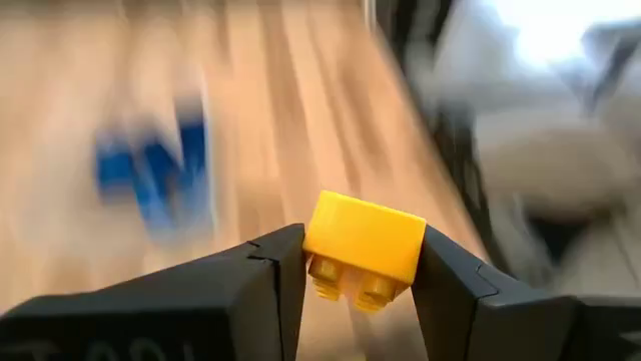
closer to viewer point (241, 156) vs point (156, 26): point (241, 156)
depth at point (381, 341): 285mm
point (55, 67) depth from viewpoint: 513mm
